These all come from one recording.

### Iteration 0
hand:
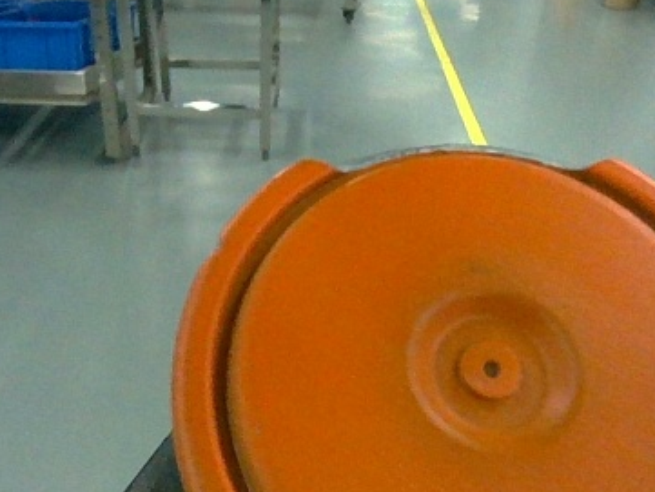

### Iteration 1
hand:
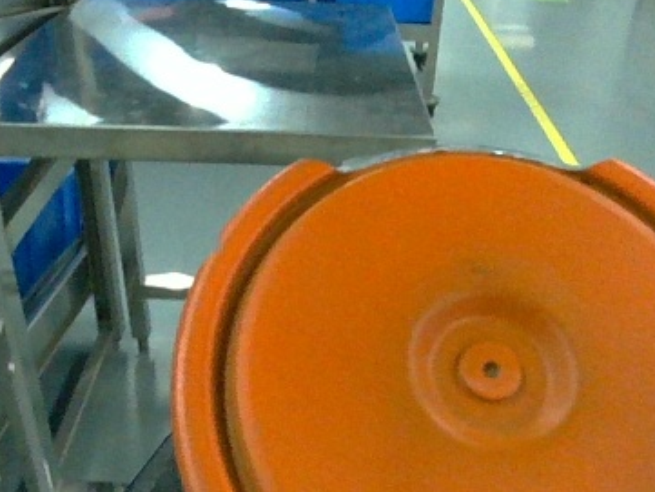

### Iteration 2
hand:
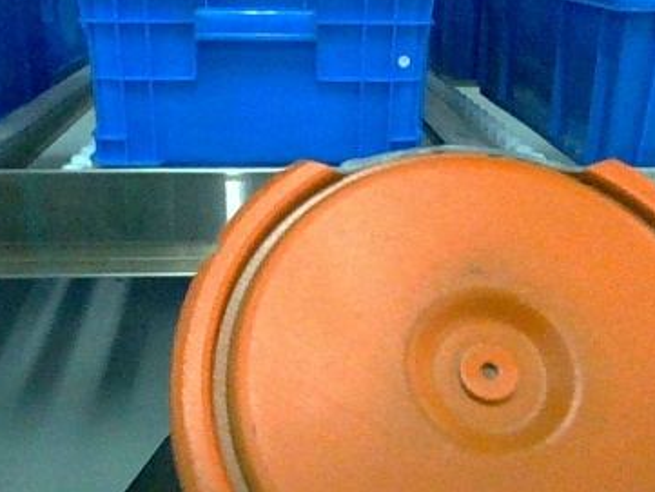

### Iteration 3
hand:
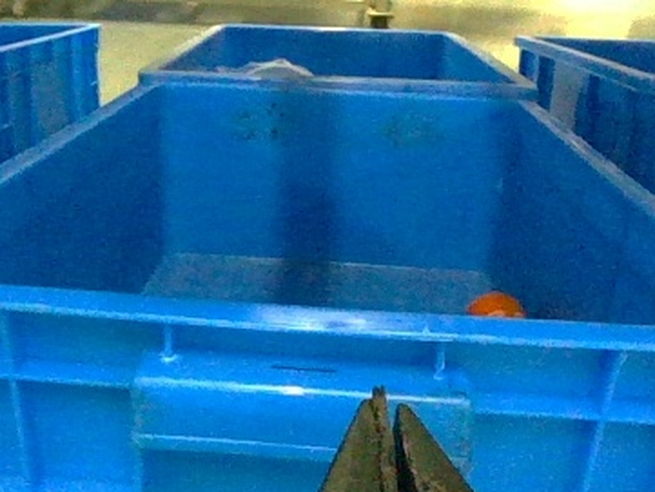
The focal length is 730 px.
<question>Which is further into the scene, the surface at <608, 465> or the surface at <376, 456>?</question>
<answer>The surface at <608, 465></answer>
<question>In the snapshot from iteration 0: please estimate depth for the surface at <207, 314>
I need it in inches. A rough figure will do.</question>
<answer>3 inches</answer>
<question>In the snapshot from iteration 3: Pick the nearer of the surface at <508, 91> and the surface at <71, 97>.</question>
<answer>The surface at <508, 91></answer>
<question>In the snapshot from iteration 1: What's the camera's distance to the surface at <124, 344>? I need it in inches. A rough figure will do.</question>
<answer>65 inches</answer>
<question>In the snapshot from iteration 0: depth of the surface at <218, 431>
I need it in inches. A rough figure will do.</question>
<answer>3 inches</answer>
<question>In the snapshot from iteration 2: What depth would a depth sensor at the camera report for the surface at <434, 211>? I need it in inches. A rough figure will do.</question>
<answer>3 inches</answer>
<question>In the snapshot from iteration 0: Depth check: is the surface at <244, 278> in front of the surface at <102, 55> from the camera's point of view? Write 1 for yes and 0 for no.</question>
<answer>1</answer>
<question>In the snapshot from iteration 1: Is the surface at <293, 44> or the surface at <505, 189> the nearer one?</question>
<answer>The surface at <505, 189></answer>
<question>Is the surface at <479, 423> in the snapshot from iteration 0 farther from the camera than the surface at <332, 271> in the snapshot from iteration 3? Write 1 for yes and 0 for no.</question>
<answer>0</answer>
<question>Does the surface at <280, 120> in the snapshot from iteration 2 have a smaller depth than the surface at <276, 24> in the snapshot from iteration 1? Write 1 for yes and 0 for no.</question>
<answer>1</answer>
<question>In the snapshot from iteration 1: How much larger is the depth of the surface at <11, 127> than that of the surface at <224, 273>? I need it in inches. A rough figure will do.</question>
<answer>26 inches</answer>
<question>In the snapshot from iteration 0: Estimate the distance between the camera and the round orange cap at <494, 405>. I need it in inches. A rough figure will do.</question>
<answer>3 inches</answer>
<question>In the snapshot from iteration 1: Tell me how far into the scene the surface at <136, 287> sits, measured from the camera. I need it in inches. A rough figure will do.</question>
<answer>60 inches</answer>
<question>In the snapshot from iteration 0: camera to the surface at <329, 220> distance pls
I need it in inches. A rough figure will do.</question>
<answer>3 inches</answer>
